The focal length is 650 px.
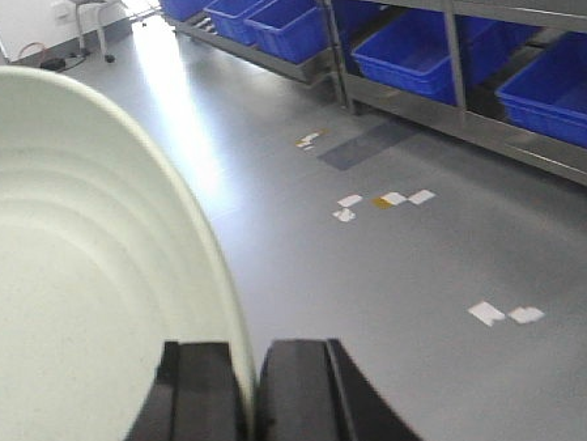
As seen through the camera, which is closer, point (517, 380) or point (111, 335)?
point (111, 335)

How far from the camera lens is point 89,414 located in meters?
0.171

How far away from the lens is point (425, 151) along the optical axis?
215.5cm

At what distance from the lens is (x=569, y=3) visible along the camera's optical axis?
1428 millimetres

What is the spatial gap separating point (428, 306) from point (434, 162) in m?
0.671

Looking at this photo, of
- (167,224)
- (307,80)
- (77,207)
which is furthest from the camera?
(307,80)

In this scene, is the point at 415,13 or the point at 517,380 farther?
the point at 415,13

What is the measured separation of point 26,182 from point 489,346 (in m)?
1.330

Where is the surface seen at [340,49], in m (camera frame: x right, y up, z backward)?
(0.171, 0.632, -2.399)

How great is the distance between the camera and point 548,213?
5.626 ft

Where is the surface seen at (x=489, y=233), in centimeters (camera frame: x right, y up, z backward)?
(50.0, -3.3, -170.7)

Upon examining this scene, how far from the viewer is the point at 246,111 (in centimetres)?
287.3

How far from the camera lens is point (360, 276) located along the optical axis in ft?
5.579

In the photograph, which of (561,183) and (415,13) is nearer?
(561,183)

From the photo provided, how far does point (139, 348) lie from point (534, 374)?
127.9 cm

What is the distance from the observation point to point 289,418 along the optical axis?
0.098m

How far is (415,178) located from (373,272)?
452mm

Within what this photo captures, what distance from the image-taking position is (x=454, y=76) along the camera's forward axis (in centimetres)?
187.9

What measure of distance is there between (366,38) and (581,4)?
3.576ft

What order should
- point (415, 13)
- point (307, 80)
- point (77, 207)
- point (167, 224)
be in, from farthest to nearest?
point (307, 80)
point (415, 13)
point (77, 207)
point (167, 224)

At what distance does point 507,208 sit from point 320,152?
77.4cm

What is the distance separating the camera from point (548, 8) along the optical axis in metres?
1.483

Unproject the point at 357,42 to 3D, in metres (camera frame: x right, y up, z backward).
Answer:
(0.235, 0.662, -2.425)
